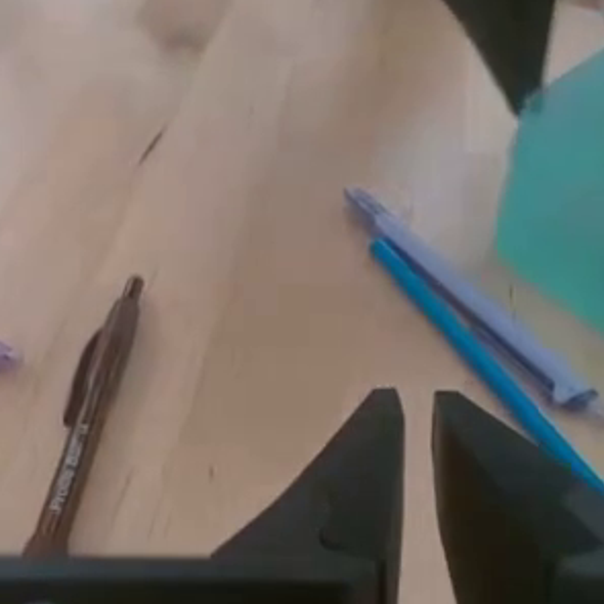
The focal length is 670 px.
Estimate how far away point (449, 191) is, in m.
0.315
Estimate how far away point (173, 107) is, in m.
0.322
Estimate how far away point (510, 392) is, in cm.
24.1
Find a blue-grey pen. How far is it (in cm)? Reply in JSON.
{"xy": [568, 392], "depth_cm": 24.0}
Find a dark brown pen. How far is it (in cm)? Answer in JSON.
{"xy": [103, 361], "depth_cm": 22.3}
